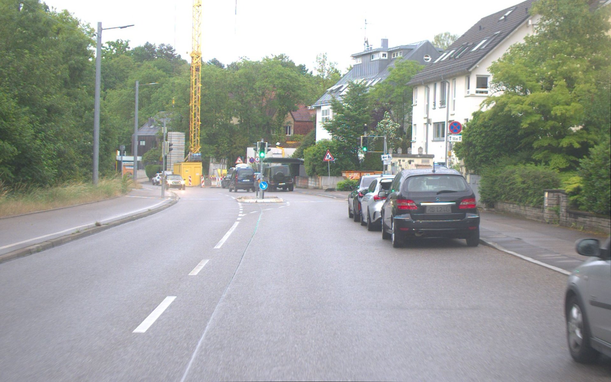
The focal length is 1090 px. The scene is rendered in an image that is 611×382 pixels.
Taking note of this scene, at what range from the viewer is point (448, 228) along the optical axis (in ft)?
71.4

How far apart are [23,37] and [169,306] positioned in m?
47.2

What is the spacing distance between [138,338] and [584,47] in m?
29.5

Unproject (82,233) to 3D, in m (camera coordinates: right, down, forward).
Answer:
(-5.29, 1.10, 26.09)

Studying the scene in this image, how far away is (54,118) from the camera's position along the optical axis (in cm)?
4690

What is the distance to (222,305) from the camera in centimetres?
1283

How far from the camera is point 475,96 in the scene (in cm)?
7049

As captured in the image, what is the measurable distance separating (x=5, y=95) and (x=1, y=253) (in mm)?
19112

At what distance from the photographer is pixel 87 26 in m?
78.7

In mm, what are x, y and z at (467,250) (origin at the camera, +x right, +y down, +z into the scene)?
(3267, 1246, 21746)

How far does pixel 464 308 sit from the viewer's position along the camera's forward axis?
1249 centimetres

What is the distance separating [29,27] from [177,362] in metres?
52.3

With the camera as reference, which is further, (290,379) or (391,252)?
(391,252)

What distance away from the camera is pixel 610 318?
8.07 metres

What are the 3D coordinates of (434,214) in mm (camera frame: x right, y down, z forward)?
(2592, 535, 21634)

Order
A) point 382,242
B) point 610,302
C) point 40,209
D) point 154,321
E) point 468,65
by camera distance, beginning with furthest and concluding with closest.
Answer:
1. point 468,65
2. point 40,209
3. point 382,242
4. point 154,321
5. point 610,302

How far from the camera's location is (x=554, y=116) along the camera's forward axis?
3574 centimetres

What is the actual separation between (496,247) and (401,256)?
293 cm

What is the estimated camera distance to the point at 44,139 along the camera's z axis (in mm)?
46253

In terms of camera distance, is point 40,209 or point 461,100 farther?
point 461,100

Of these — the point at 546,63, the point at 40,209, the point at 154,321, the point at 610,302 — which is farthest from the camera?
the point at 546,63

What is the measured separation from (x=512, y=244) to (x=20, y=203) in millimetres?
17011

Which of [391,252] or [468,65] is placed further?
[468,65]
